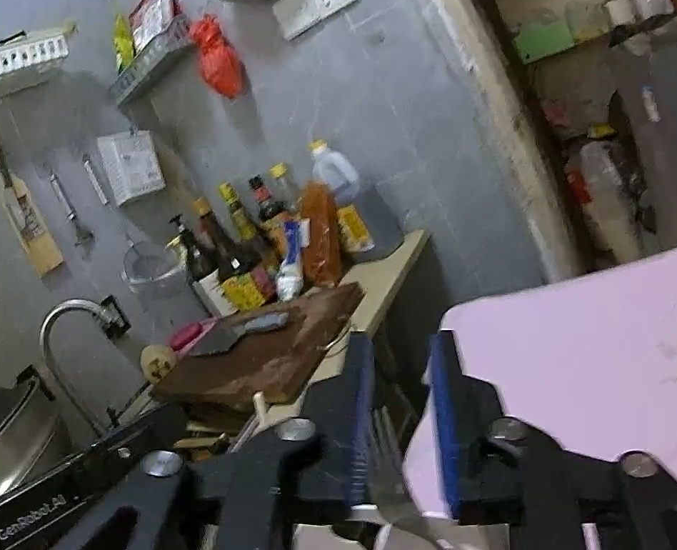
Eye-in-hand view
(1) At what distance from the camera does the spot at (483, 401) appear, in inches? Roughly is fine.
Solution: 4 in
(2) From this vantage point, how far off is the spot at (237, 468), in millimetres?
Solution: 73 mm
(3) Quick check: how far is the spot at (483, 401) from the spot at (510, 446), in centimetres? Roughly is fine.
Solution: 2 cm
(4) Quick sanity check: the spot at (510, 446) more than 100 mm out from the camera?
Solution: No
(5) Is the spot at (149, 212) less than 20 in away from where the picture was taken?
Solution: No
